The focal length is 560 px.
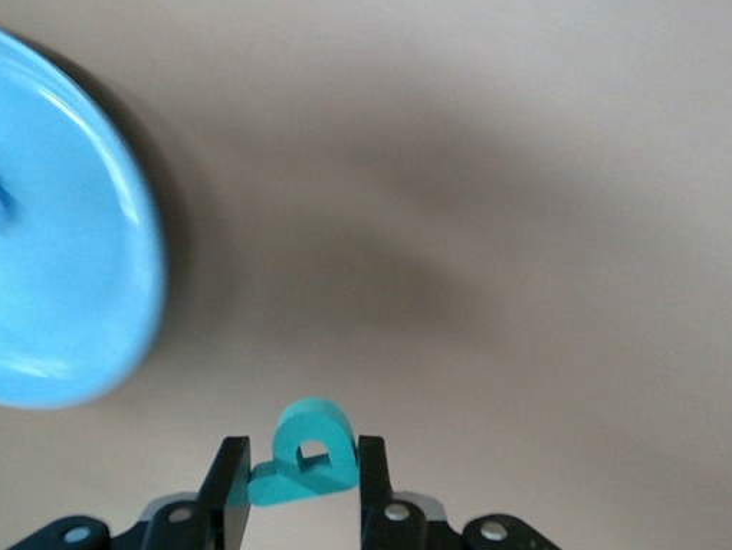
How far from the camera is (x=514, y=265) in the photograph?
256 mm

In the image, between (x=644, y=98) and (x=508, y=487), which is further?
(x=508, y=487)

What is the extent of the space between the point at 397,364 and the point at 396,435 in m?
0.044

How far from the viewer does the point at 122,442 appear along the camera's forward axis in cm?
33.2

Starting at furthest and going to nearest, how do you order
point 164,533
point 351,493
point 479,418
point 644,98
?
point 351,493
point 479,418
point 644,98
point 164,533

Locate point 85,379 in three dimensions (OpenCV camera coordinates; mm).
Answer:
(-146, 54, 283)

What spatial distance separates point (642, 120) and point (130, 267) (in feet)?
0.780

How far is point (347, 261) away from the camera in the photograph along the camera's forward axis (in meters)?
0.265

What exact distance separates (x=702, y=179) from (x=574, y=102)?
6.1 centimetres

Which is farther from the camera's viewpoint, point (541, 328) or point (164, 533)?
point (541, 328)

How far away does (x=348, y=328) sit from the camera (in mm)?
279

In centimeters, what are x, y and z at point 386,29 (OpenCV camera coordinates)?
(0.8, -9.9, 22.3)

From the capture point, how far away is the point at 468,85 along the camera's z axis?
228 mm

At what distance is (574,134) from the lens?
23.0 cm

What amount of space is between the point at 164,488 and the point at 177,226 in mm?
176

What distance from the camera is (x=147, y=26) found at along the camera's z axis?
23.3cm

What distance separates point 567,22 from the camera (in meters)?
0.214

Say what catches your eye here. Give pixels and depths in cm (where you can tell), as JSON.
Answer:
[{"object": "blue plate", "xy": [89, 323], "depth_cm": 28.6}, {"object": "teal letter", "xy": [305, 452]}]
